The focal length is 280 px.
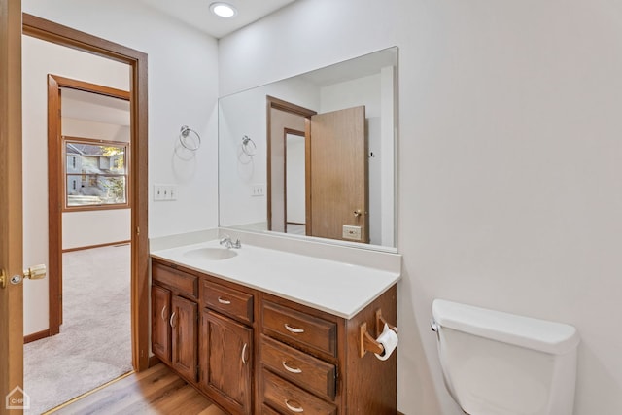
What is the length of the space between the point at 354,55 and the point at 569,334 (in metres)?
1.64

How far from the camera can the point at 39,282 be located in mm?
2281

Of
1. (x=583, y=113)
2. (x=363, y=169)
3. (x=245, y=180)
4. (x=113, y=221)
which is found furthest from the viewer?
(x=113, y=221)

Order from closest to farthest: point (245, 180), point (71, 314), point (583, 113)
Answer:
point (583, 113)
point (245, 180)
point (71, 314)

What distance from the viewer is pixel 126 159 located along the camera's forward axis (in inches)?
244

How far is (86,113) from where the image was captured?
4.96 m

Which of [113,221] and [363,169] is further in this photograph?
[113,221]

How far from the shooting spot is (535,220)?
1176 millimetres

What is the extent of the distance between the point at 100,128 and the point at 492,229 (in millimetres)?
6925

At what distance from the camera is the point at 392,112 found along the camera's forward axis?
1532 millimetres

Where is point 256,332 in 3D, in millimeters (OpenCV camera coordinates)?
(-266, 607, 1368)

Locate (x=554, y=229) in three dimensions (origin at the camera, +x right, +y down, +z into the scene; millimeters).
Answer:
(985, 90, 1144)

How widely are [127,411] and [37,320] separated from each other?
4.60 feet

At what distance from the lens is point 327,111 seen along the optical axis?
1.81m

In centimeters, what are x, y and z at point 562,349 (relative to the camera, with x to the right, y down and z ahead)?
(90, 51, 101)

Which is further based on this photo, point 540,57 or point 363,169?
point 363,169

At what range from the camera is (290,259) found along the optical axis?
1.80 m

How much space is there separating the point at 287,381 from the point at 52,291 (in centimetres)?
233

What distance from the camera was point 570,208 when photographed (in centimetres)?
111

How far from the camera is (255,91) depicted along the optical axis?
2154mm

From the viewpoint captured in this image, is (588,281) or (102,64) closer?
(588,281)

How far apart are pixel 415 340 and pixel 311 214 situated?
959 mm

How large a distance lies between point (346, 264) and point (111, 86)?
2752 millimetres
